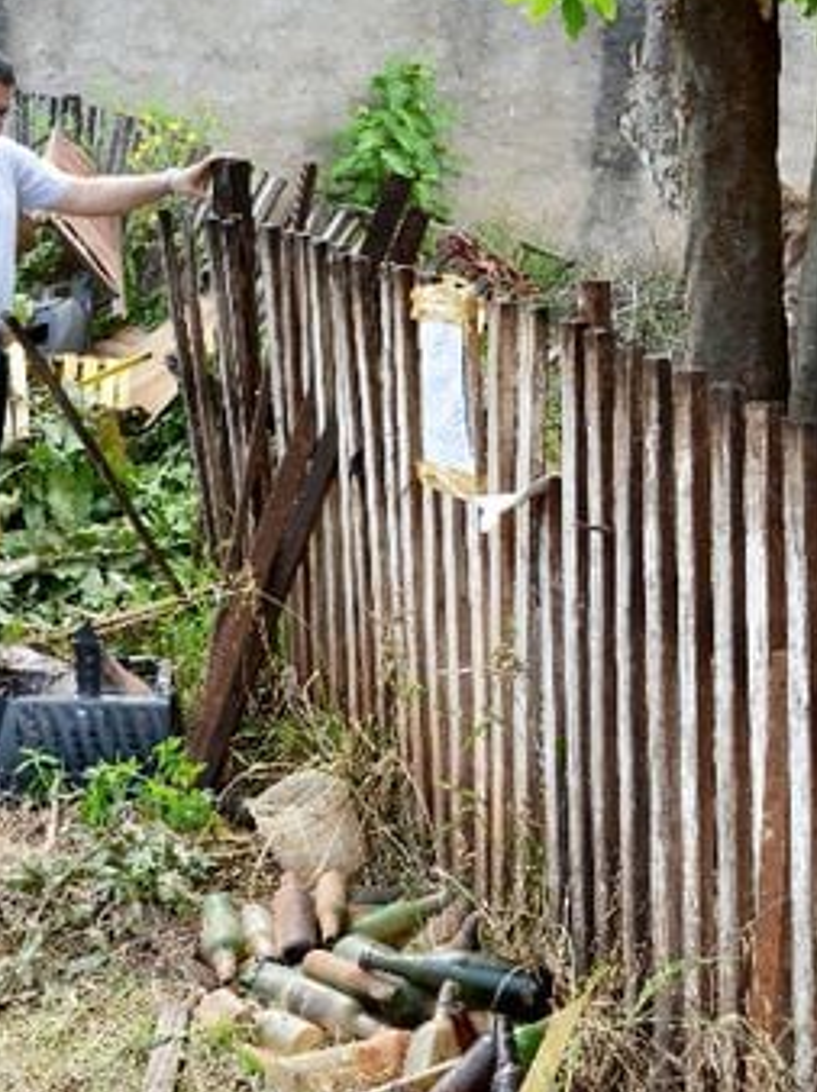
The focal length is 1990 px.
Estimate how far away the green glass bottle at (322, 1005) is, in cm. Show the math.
Edge pixels: (247, 966), (382, 1030)
Real size: about 31.5 cm
Size in pixels = sqrt((382 - 247)^2 + (1030 - 966)^2) = 149 px
Distance from the camera = focal length * real size / size in pixels = 1990 * 31.5 / 149 = 420.7 cm
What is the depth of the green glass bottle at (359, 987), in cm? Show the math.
Edge pixels: (307, 951), (425, 1020)
Real size: about 28.4 cm
Size in pixels = sqrt((425 - 307)^2 + (1020 - 951)^2) = 137 px
Distance from the camera = focal length * real size / size in pixels = 1990 * 28.4 / 137 = 412.5 cm
